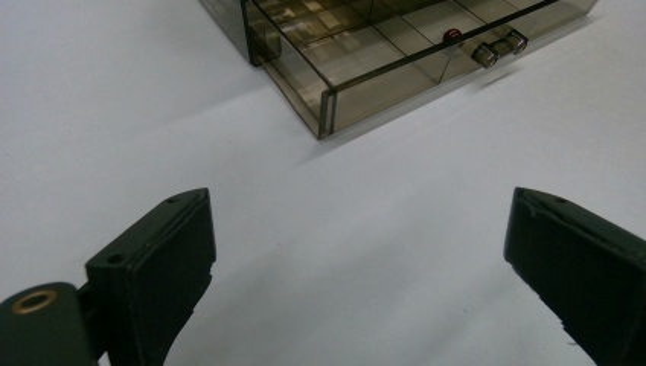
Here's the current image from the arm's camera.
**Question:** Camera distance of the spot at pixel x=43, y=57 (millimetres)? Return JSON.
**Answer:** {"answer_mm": 188}

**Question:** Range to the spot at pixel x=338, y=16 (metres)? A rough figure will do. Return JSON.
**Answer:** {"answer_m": 0.21}

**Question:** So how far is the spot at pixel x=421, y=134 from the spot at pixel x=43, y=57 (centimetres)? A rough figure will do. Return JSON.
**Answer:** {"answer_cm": 22}

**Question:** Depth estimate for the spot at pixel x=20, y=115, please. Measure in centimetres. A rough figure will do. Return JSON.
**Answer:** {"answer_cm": 16}

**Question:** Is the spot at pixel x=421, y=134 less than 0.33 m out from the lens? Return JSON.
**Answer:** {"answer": true}

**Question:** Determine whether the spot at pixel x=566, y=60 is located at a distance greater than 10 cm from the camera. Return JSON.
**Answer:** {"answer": true}

